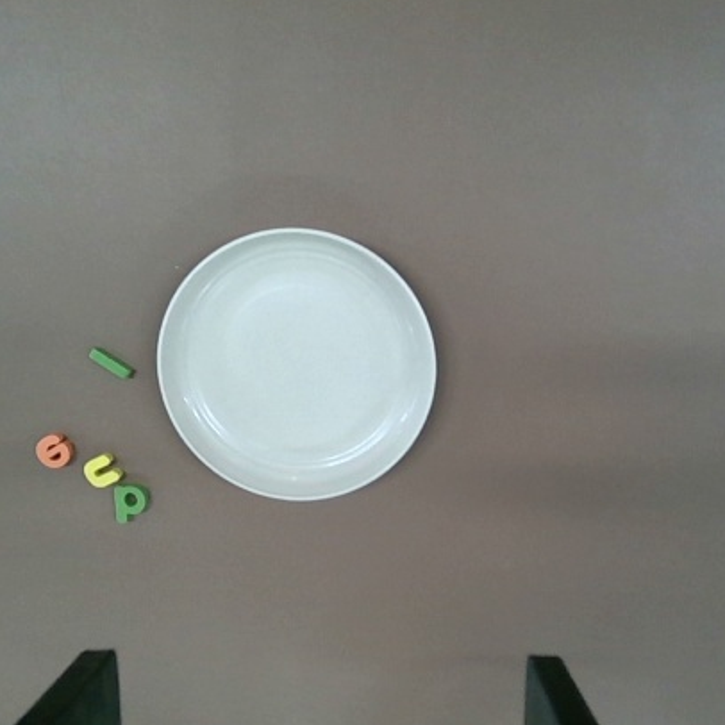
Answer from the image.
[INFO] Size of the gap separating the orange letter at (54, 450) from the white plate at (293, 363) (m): 0.094
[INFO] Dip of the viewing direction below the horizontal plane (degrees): 78
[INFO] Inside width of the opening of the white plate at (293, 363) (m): 0.188
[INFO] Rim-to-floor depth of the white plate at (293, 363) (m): 0.021
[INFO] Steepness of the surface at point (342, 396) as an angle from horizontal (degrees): 1
